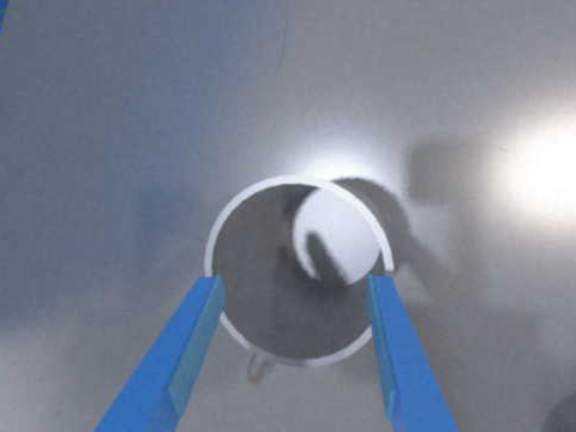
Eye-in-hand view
### depth of pixel (545, 222)
(Unit: centimetres)
Depth: 18.2 cm.

### In this picture, how far from the camera is pixel (45, 43)? (Unit: centimetres)
27.0 cm, roughly.

### Does the mug at (298, 270) sit beyond the 10 cm mark from the camera?
Yes

### which is nearer, pixel (373, 40) or pixel (19, 282)
Looks like pixel (373, 40).

### Using depth, how far is the mug at (298, 270) from pixel (45, 43)? (Unit: centimetres)
It's about 26.7 cm.

### Depth comparison between pixel (565, 411) and pixel (102, 385): which is farther?
That's pixel (102, 385).

